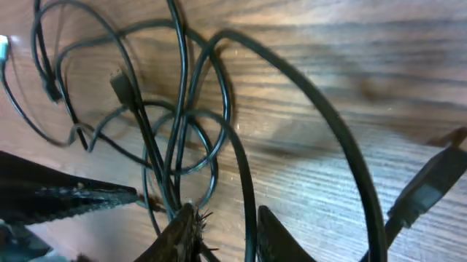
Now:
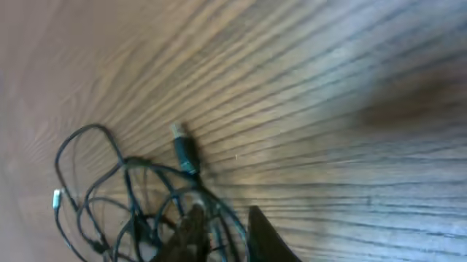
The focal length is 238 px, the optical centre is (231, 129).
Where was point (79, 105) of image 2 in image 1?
out of view
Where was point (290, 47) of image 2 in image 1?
out of view
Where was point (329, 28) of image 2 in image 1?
out of view
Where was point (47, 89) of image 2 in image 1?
out of view
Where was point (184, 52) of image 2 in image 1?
out of view
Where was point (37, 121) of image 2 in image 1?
out of view
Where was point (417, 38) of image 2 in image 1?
out of view
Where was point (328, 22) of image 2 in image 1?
out of view
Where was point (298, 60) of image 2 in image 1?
out of view
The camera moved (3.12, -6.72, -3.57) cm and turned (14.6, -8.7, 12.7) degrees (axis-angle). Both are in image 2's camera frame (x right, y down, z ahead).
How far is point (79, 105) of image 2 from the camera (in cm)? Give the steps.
Same point in image 1: out of view, so can't triangulate
Estimated depth ≈ 28.3 cm
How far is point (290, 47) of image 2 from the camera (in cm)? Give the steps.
Same point in image 1: out of view, so can't triangulate
Estimated depth ≈ 12.1 cm
